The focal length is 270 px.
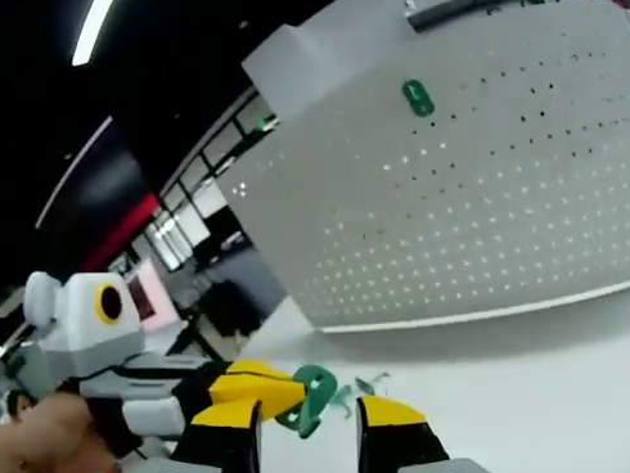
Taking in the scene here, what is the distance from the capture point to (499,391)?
0.22 meters

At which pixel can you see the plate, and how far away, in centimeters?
[471, 198], 28.3 centimeters

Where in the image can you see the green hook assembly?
[311, 397]

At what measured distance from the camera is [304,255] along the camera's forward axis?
0.46 metres

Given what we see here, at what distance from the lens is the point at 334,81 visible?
245.2 centimetres

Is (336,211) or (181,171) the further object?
(181,171)

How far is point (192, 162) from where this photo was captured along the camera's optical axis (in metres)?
4.60

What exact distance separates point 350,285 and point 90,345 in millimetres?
387

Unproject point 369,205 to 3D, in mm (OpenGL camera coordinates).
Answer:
(72, 43, -358)

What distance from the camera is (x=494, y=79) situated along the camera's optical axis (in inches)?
8.02

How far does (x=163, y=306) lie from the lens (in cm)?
74.9

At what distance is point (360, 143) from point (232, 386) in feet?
0.97

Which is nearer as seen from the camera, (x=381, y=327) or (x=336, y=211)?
(x=336, y=211)

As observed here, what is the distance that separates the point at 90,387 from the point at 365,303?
415 millimetres

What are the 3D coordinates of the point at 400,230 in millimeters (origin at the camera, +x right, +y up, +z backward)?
(114, 9, -354)

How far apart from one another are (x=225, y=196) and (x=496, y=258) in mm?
451

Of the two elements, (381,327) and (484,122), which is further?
(381,327)

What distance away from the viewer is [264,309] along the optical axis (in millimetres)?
2628

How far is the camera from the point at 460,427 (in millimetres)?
213
